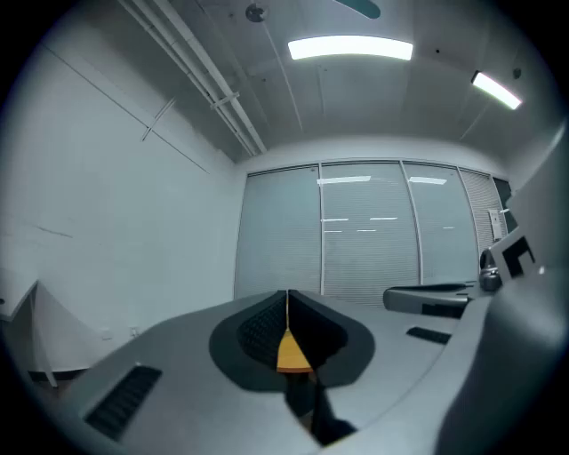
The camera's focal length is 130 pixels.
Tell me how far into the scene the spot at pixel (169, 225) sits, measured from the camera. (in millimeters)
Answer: 1026 mm.
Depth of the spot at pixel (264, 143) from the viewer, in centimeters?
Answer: 205.1 cm.
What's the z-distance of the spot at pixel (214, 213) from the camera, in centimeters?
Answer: 161.4 cm.
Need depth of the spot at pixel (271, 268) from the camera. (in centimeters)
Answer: 155.0 cm.
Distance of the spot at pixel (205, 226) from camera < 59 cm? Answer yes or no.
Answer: No.
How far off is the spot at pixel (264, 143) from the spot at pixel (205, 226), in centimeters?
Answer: 163.9 cm.
